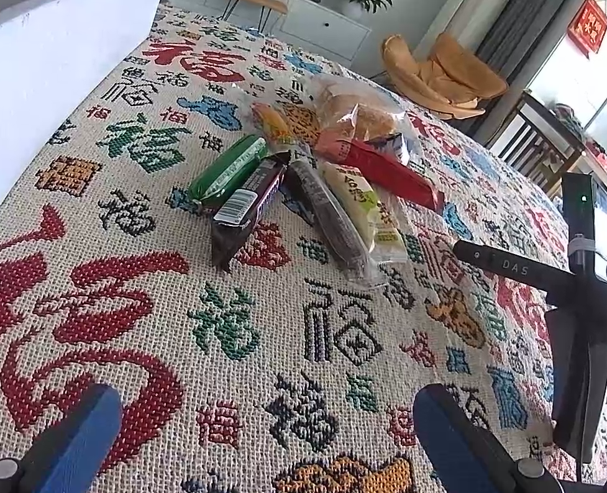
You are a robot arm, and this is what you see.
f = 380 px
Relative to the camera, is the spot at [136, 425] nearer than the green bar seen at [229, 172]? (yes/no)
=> yes
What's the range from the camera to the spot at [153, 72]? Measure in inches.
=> approximately 12.7 inches
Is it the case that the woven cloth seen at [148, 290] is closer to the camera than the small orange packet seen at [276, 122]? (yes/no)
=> yes
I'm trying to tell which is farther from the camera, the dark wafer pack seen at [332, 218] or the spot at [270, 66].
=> the spot at [270, 66]
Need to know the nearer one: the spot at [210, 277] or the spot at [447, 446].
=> the spot at [447, 446]
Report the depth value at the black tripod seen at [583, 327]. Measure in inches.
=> approximately 8.4 inches
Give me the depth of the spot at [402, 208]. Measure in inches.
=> approximately 13.6 inches
